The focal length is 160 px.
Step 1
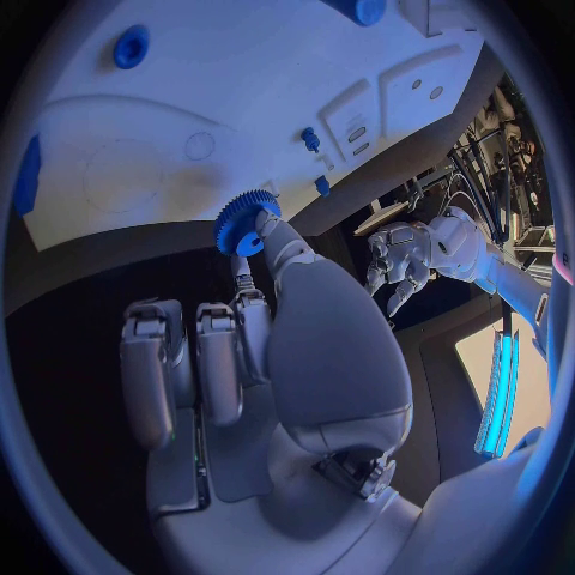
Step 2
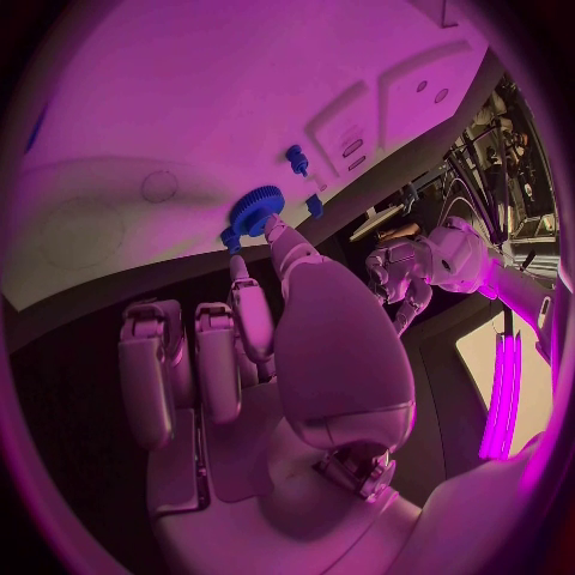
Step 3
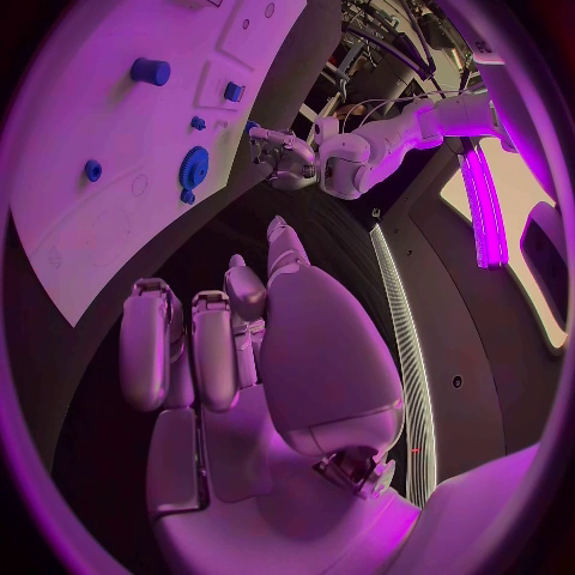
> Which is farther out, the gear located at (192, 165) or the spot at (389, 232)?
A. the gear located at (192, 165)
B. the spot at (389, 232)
B
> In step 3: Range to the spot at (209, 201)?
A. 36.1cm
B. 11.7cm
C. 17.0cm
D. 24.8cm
A
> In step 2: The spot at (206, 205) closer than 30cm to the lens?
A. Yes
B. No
A
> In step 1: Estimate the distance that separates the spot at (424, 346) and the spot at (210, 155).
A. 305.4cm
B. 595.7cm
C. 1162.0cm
A
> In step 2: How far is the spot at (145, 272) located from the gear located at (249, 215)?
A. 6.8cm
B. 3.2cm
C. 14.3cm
C
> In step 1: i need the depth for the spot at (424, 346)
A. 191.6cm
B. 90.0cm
A
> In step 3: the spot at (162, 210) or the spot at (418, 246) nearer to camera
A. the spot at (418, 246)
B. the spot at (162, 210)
B
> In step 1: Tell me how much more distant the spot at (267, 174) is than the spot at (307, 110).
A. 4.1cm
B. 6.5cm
B
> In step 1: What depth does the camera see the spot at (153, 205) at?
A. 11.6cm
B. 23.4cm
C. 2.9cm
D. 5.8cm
A
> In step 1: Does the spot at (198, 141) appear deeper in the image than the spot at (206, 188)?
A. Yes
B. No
B
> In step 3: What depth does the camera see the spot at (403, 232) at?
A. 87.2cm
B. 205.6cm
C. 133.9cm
B
